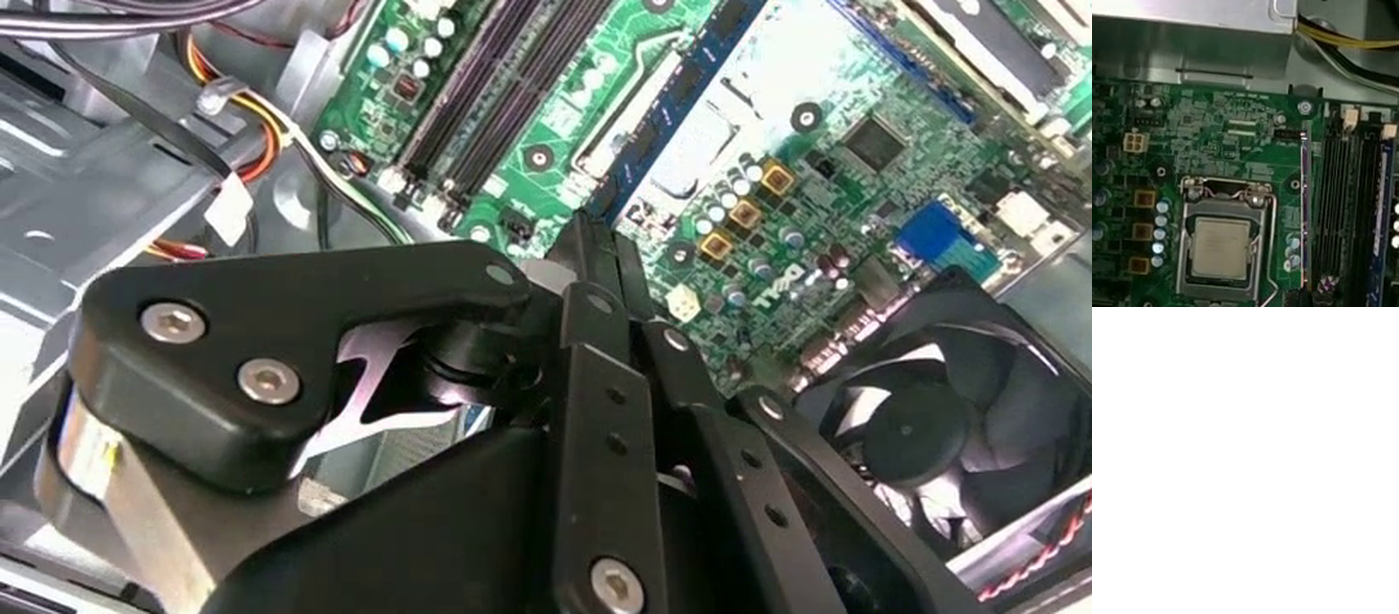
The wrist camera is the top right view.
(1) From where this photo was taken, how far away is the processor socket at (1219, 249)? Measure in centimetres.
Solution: 28.4 centimetres.
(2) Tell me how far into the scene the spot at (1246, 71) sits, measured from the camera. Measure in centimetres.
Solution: 28.1 centimetres.
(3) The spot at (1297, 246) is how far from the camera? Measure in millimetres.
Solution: 285 millimetres.
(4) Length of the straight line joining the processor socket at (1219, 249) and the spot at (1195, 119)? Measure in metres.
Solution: 0.073 metres.
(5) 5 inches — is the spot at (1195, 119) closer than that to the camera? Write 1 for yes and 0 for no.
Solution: 0
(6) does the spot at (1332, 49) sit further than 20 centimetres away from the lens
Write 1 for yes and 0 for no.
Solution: 1
